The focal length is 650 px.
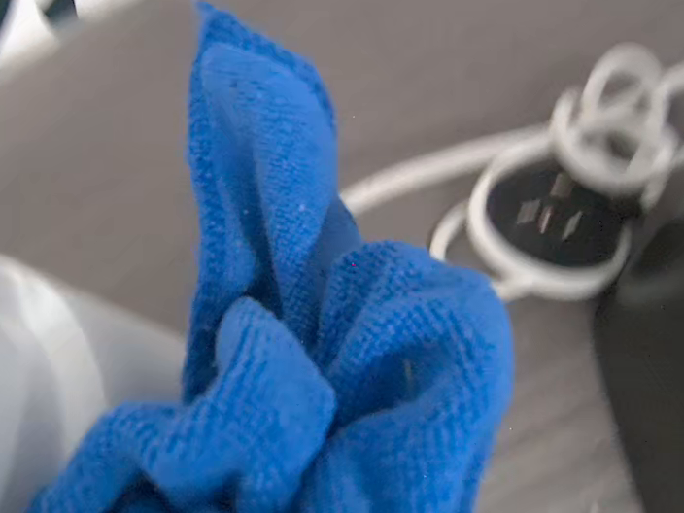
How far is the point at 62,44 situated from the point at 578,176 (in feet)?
0.964

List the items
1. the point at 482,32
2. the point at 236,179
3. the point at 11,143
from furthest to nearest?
the point at 11,143 > the point at 482,32 > the point at 236,179

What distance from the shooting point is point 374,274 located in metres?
0.093

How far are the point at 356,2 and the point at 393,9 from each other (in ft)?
0.068

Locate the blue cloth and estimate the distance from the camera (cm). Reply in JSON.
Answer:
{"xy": [264, 483], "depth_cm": 7.4}

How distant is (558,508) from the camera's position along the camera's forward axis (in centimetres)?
26.3

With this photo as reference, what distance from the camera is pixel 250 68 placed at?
0.333 feet

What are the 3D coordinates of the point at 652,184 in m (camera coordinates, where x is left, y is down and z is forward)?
(-0.118, -0.027, 0.272)

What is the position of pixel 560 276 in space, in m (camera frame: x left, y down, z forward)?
(-0.081, 0.006, 0.264)

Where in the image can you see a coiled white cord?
(618, 130)

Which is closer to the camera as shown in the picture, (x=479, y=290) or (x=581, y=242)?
(x=479, y=290)

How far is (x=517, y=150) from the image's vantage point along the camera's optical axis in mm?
284

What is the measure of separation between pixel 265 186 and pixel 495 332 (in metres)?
0.038

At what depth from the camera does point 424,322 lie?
86 millimetres

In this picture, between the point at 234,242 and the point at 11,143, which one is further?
the point at 11,143

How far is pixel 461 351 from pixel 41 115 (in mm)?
346

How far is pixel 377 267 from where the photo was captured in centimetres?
9.4

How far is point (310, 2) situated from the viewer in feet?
1.156

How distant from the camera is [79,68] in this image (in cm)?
36.4
